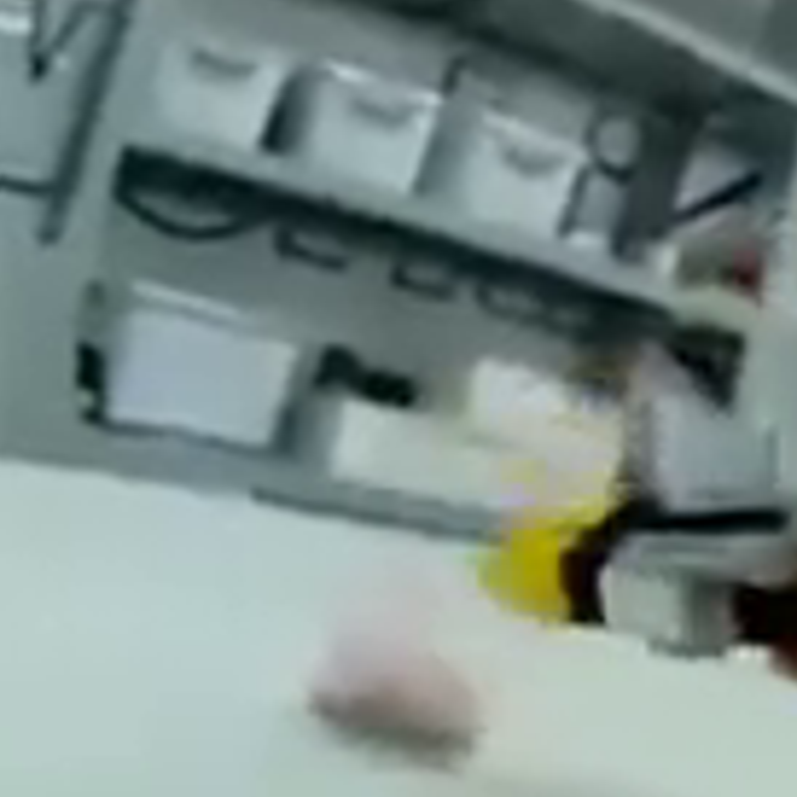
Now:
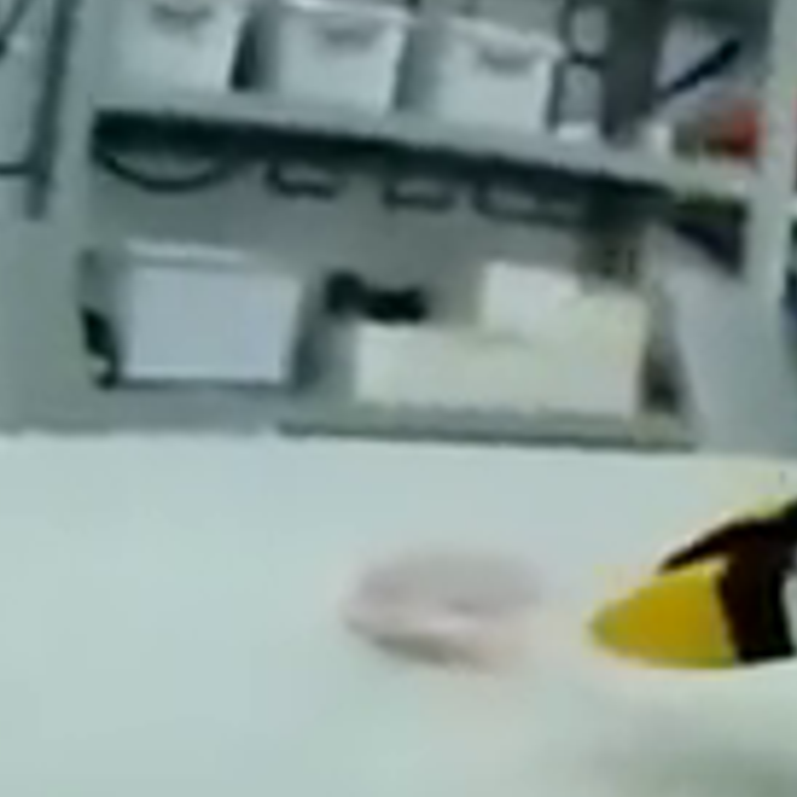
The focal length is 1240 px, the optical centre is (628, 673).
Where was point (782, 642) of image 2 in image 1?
moved
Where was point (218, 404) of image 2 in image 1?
[197, 457]
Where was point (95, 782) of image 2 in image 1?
[61, 791]
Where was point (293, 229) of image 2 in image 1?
[298, 296]
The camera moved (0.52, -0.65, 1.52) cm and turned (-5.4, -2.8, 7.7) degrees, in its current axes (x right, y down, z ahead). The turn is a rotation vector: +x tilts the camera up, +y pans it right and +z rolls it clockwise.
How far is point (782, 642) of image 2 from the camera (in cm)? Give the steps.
Same point in image 1: it moved, so can't triangulate
Depth: about 33.7 cm
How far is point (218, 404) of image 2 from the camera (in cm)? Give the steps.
Same point in image 1: (197, 457)
Lens distortion: too large to triangulate
Depth: about 236.9 cm
